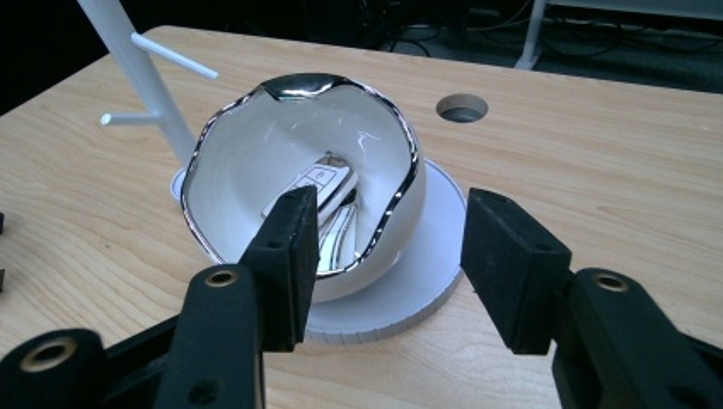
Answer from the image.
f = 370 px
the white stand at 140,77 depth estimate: 24.3 centimetres.
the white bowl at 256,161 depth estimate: 25.6 centimetres.
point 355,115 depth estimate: 23.8 centimetres.
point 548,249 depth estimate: 7.5 centimetres.
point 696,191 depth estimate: 26.4 centimetres.
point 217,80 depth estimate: 46.6 centimetres.
